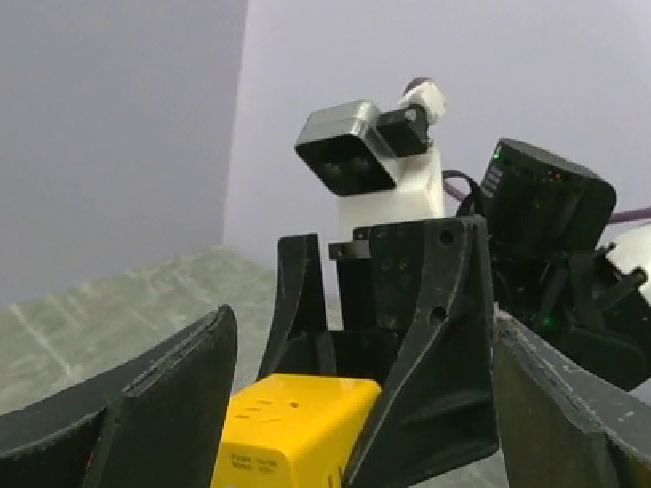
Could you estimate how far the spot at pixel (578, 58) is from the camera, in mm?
682 mm
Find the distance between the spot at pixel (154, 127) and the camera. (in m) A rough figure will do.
0.84 m
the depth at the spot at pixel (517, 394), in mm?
118 mm
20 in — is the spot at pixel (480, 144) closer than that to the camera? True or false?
False
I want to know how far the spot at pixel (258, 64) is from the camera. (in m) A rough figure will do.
0.93 m
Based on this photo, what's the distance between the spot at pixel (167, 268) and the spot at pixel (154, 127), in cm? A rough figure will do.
20 cm
